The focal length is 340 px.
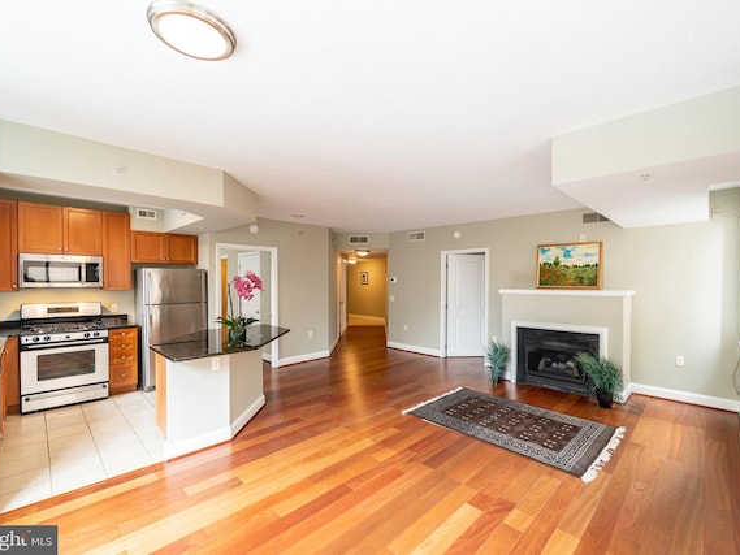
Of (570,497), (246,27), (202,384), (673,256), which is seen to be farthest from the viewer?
(673,256)

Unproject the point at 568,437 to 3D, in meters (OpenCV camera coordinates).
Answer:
(1.87, 1.50, 3.10)

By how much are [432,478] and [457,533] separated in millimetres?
536

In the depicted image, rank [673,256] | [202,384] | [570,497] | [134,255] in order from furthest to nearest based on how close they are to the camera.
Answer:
1. [134,255]
2. [673,256]
3. [202,384]
4. [570,497]

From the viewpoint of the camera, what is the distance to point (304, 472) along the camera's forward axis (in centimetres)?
262

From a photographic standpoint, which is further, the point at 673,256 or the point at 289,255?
the point at 289,255

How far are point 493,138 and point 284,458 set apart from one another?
298 centimetres

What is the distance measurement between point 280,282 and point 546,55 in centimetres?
493

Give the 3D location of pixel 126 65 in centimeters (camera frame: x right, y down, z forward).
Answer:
(-115, -101, 166)

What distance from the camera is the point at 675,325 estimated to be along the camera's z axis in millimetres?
3920

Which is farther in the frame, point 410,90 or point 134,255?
point 134,255

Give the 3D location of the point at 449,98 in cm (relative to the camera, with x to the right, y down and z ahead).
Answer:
(45, -101, 189)

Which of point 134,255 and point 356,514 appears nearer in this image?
point 356,514

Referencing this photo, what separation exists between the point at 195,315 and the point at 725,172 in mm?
5593

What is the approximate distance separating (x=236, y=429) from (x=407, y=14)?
3.42 m

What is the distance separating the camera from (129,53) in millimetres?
1572

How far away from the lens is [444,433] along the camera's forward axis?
3234 millimetres

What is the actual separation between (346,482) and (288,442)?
83cm

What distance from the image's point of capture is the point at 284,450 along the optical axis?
2949 millimetres

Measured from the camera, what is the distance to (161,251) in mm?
4923

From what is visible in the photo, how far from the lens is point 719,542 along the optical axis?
1.86 m

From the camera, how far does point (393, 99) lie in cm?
191

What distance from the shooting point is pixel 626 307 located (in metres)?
4.03
